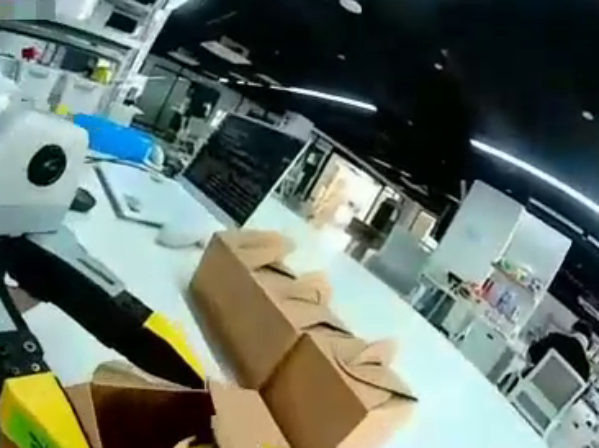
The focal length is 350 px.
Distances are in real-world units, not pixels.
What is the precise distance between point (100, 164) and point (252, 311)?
63.8cm

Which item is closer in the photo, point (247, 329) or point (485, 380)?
point (247, 329)

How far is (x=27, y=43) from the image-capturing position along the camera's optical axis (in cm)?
238.1

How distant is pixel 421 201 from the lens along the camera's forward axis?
5.463 metres

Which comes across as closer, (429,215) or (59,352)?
(59,352)

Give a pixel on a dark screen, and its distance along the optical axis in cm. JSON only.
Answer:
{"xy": [256, 170], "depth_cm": 73.6}

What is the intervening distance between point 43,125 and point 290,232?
3.261 ft

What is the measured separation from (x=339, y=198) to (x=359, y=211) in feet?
1.218

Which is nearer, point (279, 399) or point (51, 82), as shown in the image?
point (279, 399)

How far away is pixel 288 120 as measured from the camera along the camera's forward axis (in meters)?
5.578

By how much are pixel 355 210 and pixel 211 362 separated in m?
5.267

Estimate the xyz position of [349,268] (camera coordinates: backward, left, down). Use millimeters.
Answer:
(-1136, -168, 145)

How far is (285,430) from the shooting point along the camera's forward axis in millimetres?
270

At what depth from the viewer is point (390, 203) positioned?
5474mm

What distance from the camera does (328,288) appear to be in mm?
377

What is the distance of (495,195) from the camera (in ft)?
15.883

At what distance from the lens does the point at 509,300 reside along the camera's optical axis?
3.222 metres

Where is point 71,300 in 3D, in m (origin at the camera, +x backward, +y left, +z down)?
(-0.157, 0.126, 0.039)
